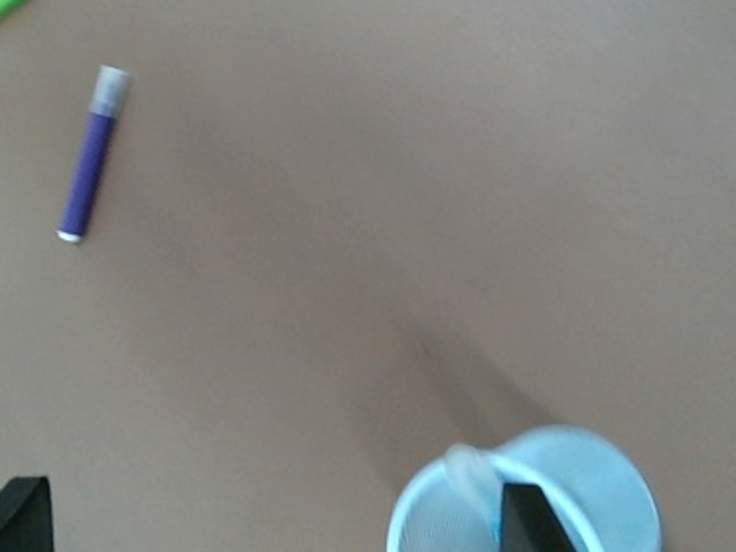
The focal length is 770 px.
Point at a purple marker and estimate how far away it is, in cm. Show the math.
Pixel: (113, 81)
Edge pixels: (66, 239), (116, 70)
Size in the image = sqrt((116 - 66)^2 + (239 - 70)^2) = 176 px
True size ≈ 12.8 cm
Distance from the camera = focal length * true size / size in the image = 770 * 12.8 / 176 = 56.0 cm
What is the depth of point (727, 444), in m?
0.323
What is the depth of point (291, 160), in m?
0.464
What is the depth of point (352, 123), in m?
0.442
